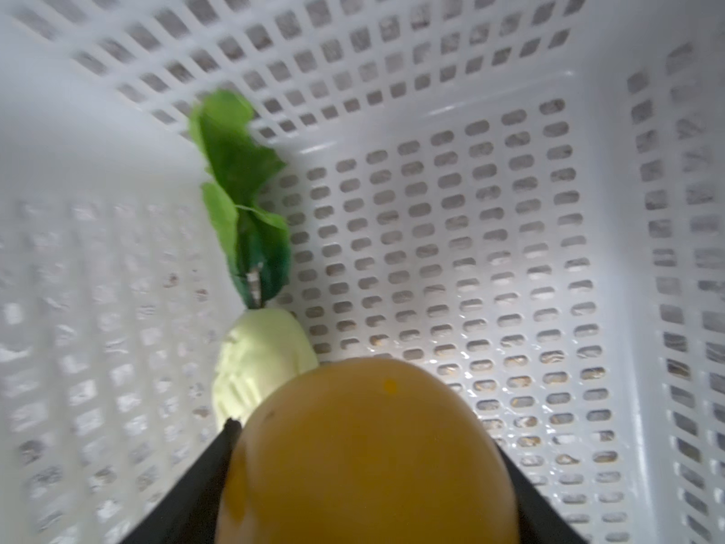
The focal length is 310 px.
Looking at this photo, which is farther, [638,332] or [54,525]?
[638,332]

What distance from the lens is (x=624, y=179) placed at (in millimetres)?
129

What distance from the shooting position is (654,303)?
0.430 ft

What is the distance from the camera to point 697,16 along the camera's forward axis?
0.10 metres

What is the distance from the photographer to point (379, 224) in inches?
6.03

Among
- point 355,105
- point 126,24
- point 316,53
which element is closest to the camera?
point 126,24

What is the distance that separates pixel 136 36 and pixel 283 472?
11.9cm

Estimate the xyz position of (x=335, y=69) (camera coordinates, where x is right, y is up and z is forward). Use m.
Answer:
(-0.011, 0.072, 0.113)

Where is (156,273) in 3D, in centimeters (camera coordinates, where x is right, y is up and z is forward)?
(-9.0, 0.0, 12.9)

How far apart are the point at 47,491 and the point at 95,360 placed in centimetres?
3.6

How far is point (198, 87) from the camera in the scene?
108 millimetres

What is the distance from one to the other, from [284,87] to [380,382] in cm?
10.8

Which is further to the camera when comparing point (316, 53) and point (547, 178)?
point (547, 178)

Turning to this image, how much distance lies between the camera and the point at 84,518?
9.7cm

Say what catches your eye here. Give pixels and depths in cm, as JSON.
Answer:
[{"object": "yellow potato", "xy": [365, 470], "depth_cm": 6.0}]

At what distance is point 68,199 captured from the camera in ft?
0.34

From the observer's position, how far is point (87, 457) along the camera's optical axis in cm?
9.9

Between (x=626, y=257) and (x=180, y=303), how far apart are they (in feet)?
0.65
